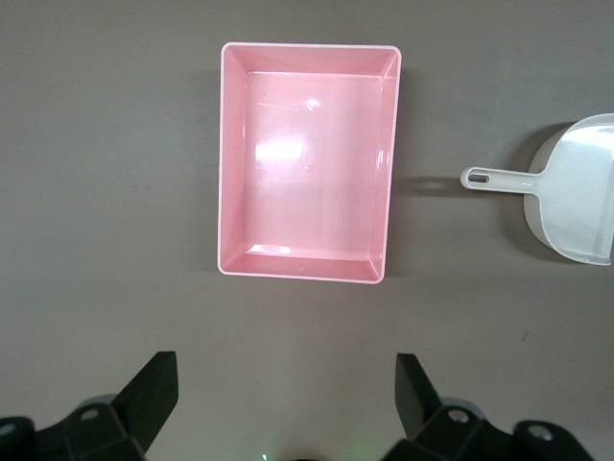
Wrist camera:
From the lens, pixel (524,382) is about 64.1cm away.
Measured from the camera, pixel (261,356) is 65.8cm away.
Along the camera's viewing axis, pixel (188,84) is 60.3cm out.
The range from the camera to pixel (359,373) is 65.3cm.
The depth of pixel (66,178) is 63.4cm.
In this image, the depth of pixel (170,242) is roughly 63.9cm.
